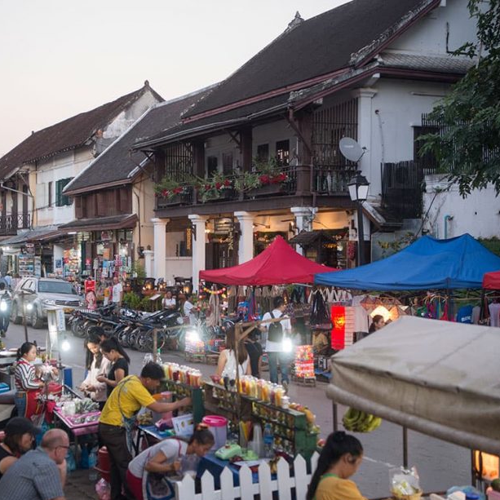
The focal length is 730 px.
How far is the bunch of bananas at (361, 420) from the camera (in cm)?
630.1
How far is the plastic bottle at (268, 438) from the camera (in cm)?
734.8
